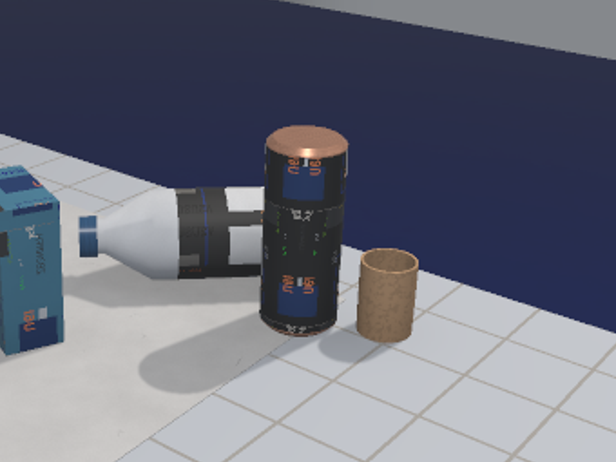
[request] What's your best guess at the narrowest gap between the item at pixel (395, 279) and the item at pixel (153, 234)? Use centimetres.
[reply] 5
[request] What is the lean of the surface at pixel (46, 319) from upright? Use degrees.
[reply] 0
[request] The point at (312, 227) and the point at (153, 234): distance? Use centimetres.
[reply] 13
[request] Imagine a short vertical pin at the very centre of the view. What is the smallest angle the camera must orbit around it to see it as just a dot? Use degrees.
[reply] 66
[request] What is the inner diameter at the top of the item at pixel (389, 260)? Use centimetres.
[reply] 3
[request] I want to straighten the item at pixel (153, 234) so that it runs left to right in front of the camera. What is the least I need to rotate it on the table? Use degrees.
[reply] 11
